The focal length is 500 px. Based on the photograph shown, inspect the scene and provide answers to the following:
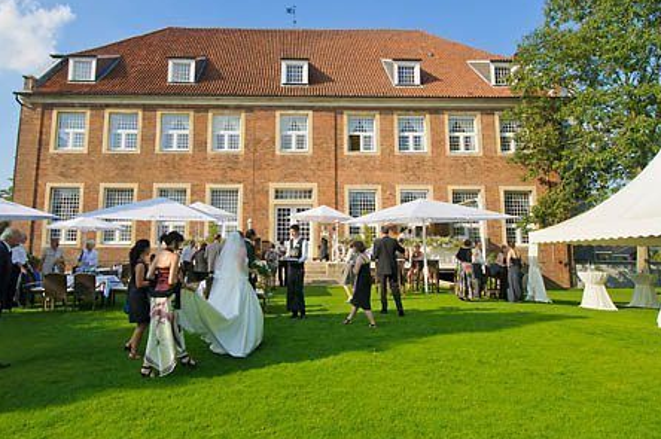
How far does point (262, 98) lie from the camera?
920 inches

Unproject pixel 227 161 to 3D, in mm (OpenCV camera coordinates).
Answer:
(-4855, -2730, 23046)

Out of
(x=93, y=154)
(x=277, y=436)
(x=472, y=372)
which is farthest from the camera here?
(x=93, y=154)

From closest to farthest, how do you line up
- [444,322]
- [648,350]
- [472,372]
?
[472,372], [648,350], [444,322]

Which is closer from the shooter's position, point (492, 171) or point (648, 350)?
point (648, 350)

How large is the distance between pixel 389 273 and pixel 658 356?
14.9ft

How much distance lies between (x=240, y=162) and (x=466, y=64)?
1324 cm

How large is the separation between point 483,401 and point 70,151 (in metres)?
22.1

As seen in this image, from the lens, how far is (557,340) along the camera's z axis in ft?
29.7

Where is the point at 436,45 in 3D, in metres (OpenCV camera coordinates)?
(5.91, -9.80, 28.17)

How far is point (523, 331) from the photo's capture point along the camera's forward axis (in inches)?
386

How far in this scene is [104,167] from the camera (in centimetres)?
2236

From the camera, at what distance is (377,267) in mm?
10884

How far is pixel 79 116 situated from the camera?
22590mm

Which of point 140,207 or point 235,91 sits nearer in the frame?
point 140,207

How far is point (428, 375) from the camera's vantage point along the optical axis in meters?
6.59

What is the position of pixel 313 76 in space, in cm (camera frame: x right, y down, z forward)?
(-89, -722, 2494)

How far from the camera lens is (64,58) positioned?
23807mm

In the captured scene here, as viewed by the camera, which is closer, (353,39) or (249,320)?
(249,320)

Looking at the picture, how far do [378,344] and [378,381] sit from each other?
199cm

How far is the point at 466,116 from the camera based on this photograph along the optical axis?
24617mm

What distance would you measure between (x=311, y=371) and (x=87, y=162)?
19628mm

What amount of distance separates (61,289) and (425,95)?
1806 cm
